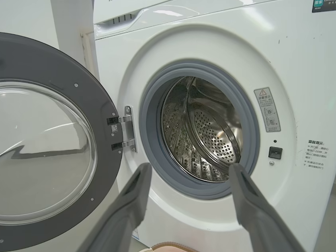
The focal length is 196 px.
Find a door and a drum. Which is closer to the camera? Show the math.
Door: at (104, 94), depth ≈ 50.4 cm
Drum: at (204, 129), depth ≈ 72.3 cm
Comparison: 50.4 < 72.3
Closer to the camera: door
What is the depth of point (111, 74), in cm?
53.5
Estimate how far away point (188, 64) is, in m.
0.413
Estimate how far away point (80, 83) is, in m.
0.458
